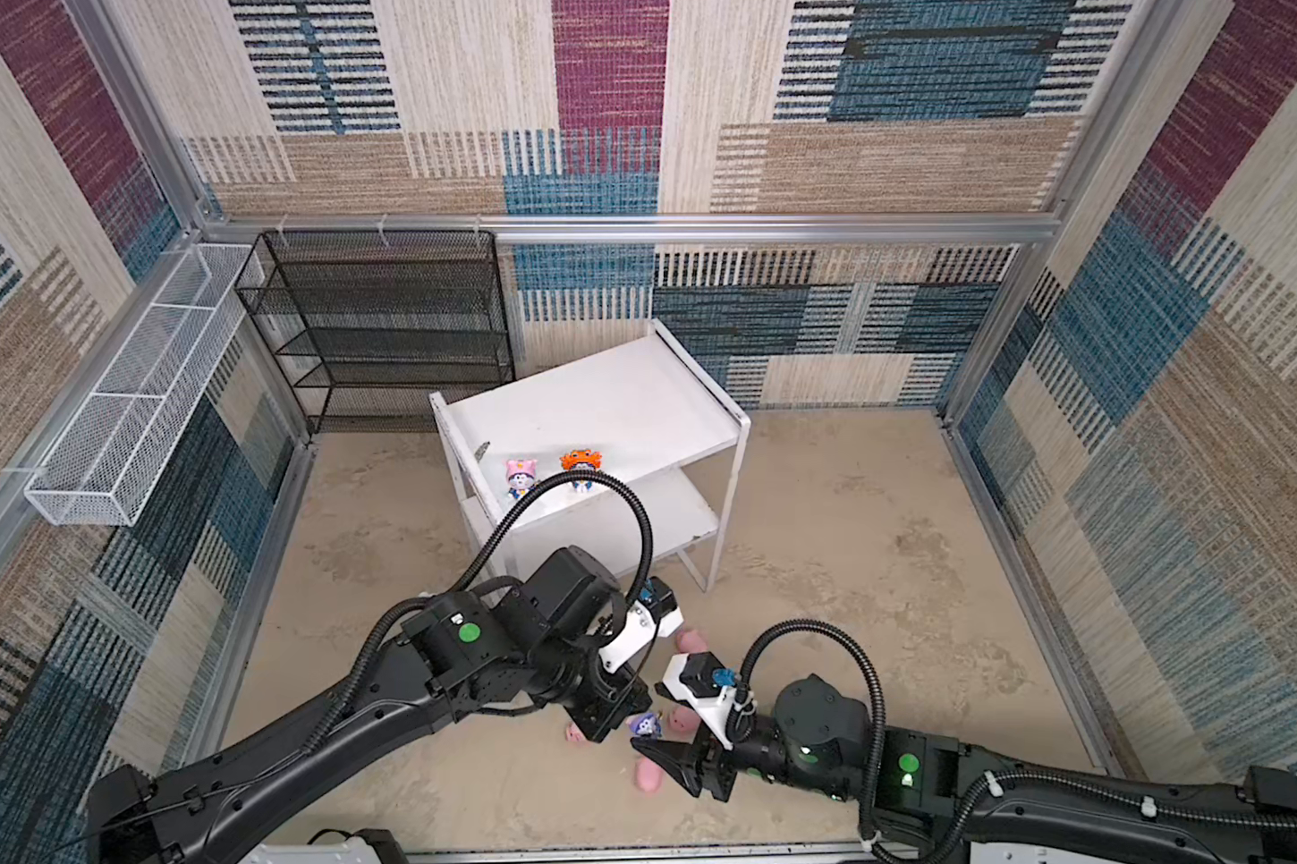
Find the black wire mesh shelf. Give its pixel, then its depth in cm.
(367, 327), 112.0 cm
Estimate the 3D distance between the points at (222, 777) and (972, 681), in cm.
89.6
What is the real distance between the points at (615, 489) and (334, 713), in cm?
27.4
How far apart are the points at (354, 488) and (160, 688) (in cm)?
40.2
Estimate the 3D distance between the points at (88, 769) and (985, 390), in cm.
139.0
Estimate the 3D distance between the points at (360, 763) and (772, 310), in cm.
92.2
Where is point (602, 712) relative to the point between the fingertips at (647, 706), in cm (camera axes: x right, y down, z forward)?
-4.5, -2.5, -9.2
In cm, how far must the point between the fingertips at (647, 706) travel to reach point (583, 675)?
13.3
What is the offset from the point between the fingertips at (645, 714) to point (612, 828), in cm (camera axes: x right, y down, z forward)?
-3.3, 17.1, 10.2
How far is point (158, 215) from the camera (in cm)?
89.1
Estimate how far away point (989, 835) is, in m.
0.53
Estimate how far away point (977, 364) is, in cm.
117.9
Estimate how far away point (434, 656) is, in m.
0.48
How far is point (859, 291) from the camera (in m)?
1.09
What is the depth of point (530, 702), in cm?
60.3
